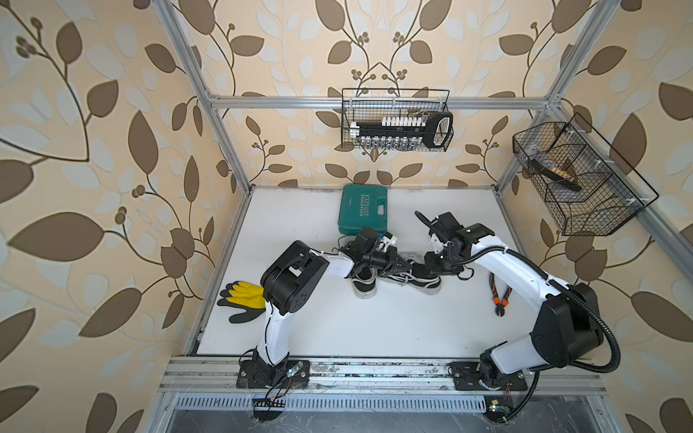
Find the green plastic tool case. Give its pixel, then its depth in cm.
(362, 206), 109.2 cm
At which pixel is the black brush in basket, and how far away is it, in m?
(551, 169), 0.766 m
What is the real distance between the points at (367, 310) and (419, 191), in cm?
59.9
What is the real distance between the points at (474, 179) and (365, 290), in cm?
75.6
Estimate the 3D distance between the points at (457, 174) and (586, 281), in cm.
60.6
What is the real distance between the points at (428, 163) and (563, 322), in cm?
84.2
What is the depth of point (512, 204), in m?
1.212
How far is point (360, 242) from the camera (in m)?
0.780
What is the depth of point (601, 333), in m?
0.452
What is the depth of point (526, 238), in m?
1.106
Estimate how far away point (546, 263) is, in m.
0.983
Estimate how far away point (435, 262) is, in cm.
76.6
